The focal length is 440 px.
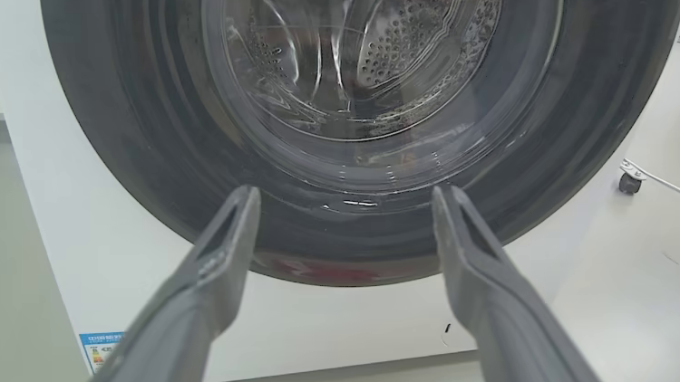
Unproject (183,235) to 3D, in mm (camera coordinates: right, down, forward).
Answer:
(-141, 41, 403)

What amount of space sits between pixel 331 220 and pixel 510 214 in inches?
7.23

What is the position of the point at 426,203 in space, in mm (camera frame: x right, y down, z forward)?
(88, 12, 446)

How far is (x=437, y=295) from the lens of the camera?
0.548 meters

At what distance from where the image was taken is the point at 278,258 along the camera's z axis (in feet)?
1.407

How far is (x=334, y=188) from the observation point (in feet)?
1.436

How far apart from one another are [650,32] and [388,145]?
25.0 centimetres

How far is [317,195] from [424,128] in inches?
5.20

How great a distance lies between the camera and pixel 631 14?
0.358m

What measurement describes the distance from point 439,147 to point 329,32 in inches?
6.35

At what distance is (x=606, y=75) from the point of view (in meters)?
0.391

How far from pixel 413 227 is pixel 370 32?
19.5 cm

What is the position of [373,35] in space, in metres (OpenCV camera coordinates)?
(0.031, -0.143, 0.405)

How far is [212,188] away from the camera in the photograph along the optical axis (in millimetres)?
392

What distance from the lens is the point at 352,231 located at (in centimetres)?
44.0

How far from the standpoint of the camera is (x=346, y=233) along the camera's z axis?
0.439 metres

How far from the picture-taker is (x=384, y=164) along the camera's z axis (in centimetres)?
45.5
